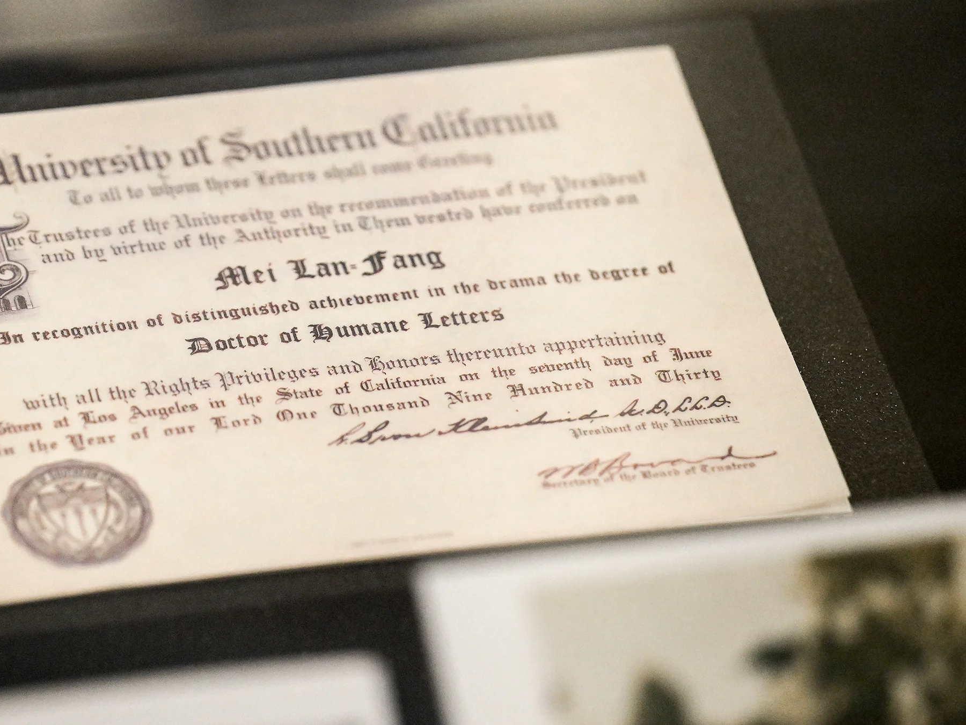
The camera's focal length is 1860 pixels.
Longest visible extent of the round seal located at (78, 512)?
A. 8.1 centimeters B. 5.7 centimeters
B. 5.7 centimeters
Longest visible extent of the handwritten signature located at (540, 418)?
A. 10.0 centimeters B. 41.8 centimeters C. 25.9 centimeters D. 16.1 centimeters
D. 16.1 centimeters
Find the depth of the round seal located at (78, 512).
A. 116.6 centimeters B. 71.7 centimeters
B. 71.7 centimeters
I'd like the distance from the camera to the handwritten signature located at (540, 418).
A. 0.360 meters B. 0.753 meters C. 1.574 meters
B. 0.753 meters
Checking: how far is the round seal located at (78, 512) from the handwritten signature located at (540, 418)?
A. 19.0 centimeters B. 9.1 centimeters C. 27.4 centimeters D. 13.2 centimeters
A. 19.0 centimeters
